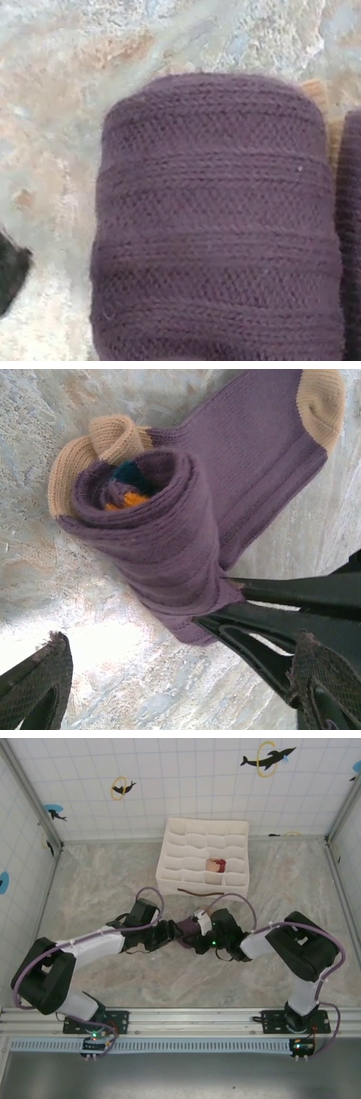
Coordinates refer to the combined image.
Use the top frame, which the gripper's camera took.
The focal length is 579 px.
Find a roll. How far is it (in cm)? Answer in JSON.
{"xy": [209, 252], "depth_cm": 9.5}
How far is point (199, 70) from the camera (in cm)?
17.4
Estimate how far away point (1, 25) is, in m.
0.250
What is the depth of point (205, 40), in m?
0.177
